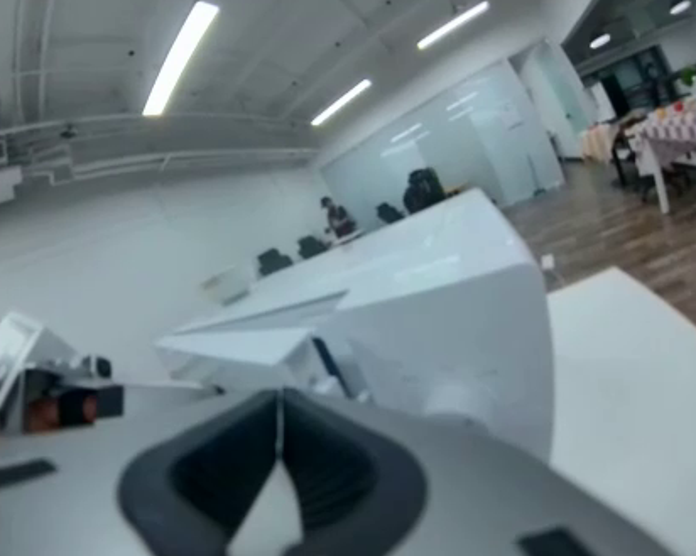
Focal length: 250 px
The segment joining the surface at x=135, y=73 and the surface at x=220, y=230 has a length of 243.9 centimeters.
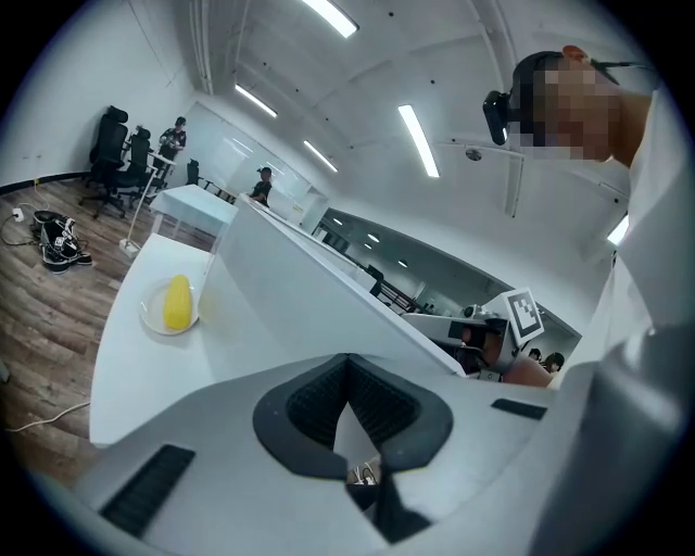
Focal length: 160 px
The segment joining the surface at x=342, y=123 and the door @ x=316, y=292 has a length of 504.8 centimeters.
